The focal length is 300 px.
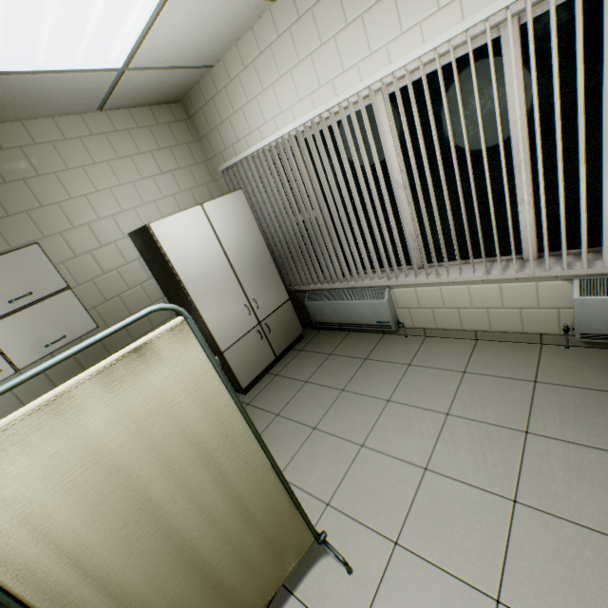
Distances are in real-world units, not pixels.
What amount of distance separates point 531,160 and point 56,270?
3.71 meters

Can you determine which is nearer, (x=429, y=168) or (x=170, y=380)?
(x=170, y=380)

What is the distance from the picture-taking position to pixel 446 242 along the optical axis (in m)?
2.87

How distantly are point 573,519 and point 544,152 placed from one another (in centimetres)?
226

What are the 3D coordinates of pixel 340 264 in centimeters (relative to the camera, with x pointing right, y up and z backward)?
(45, 48, -371)

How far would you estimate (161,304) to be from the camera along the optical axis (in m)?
1.15

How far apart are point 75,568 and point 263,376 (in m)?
2.78

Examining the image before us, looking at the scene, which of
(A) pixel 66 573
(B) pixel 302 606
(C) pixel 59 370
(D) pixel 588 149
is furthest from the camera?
(C) pixel 59 370

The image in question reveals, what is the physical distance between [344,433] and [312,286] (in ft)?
6.14

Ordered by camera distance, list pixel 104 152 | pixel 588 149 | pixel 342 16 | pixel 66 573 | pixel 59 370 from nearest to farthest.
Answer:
pixel 66 573
pixel 588 149
pixel 342 16
pixel 59 370
pixel 104 152

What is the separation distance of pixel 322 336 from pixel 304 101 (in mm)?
2697

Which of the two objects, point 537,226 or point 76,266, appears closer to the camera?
point 537,226

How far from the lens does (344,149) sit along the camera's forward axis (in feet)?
9.80

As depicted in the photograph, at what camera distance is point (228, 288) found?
3396 millimetres

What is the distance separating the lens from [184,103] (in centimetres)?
369

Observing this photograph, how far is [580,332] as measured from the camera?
2.31m

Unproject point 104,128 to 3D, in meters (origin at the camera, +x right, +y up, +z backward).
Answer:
(-2.06, 1.80, -3.13)

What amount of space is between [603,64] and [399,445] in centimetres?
258

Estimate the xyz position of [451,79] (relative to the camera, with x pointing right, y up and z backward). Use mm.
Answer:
(1085, 1650, -2232)

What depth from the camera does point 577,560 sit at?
142 cm

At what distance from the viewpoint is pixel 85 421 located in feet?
3.36

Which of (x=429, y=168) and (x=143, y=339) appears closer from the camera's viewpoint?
(x=143, y=339)

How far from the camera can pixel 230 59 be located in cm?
302
